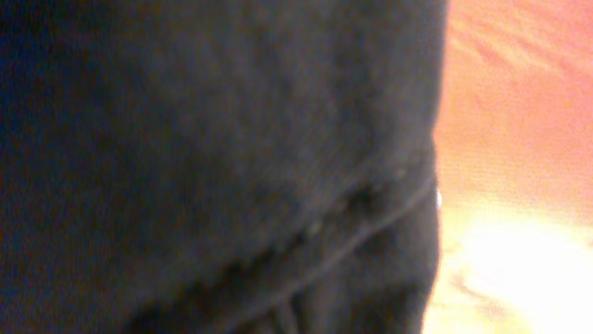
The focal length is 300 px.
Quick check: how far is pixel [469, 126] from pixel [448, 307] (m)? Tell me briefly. Looks like 0.204 metres.
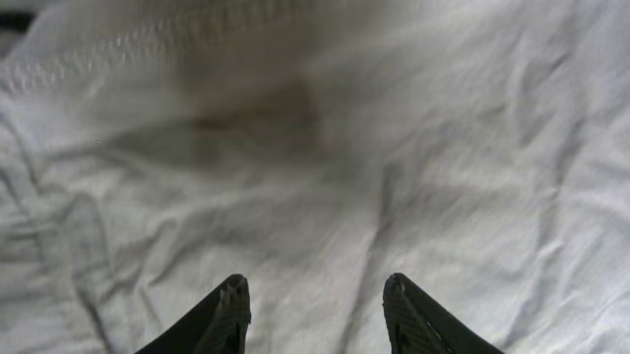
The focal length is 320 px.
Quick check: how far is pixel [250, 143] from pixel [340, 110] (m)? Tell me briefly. Looks like 0.045 metres.
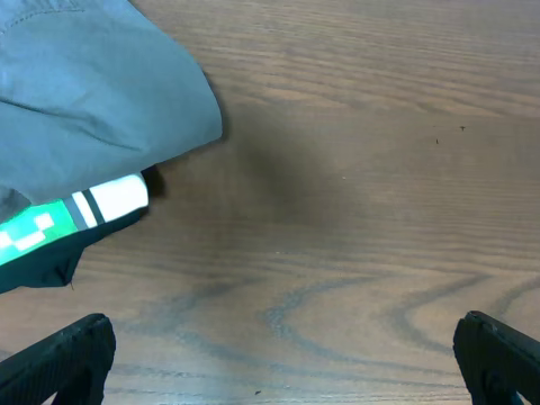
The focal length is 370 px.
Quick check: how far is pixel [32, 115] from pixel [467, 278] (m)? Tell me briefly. Looks like 0.372 metres.
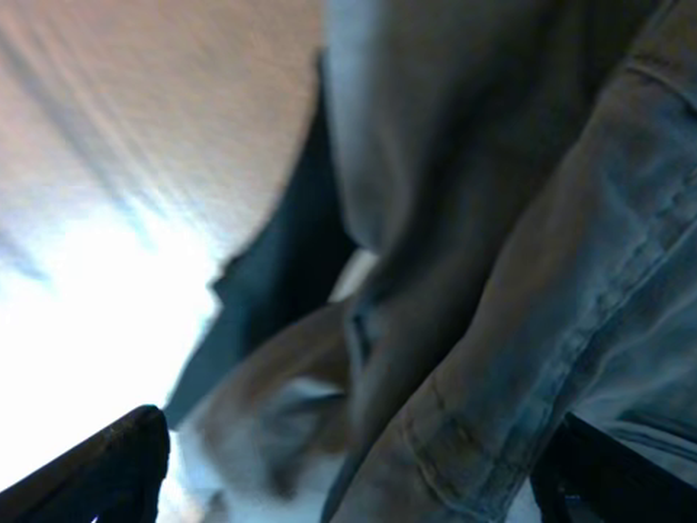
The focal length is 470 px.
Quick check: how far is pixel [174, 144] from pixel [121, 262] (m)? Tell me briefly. Looks like 0.063 metres.
